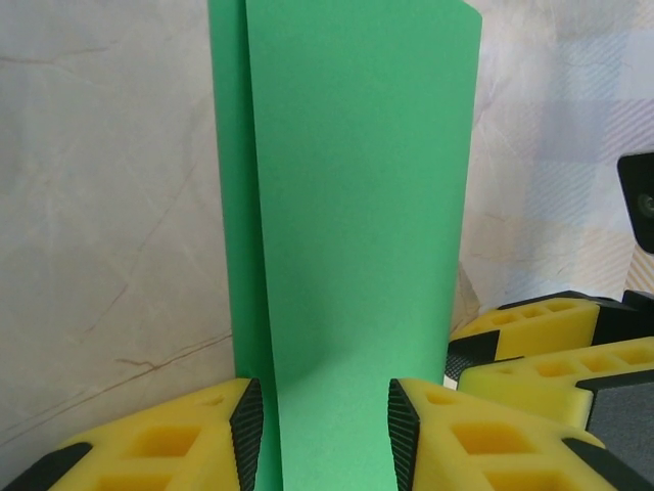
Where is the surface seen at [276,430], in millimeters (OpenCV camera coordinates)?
(-11, 46, 101)

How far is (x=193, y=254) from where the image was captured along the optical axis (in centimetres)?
7.7

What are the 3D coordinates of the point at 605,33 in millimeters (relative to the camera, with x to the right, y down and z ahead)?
(161, -121, 225)

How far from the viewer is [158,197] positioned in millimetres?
70

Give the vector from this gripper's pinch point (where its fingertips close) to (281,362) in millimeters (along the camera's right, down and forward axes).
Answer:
(-10, -7, 4)

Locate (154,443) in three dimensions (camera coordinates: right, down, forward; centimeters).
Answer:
(-2.9, 3.4, 6.9)

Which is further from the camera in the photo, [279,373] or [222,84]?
[279,373]

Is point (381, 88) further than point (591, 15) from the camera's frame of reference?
No

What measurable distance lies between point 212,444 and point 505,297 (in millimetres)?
179

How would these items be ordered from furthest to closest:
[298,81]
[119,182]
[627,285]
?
1. [627,285]
2. [298,81]
3. [119,182]

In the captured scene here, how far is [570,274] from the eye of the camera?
288 mm

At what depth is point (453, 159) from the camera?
0.134 m

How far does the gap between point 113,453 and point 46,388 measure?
0.016 m

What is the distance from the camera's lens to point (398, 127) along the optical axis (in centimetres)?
11.0

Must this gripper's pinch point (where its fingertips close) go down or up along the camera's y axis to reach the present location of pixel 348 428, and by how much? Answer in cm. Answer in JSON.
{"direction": "down", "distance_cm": 1.9}

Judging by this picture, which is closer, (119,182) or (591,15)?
(119,182)

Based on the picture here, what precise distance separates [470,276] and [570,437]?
0.109 metres

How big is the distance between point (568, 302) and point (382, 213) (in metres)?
0.110

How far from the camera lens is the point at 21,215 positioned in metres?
0.057

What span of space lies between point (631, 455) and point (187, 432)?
120mm

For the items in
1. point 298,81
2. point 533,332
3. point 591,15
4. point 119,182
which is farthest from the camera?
point 591,15

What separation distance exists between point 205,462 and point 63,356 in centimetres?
3.0

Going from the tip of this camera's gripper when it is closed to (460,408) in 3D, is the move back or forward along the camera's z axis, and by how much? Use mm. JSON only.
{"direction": "back", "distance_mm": 21}

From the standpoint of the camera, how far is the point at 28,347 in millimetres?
61

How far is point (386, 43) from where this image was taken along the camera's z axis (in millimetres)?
100

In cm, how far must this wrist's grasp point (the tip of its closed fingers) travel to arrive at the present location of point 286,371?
1.2

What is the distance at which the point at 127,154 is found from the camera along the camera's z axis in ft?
0.212
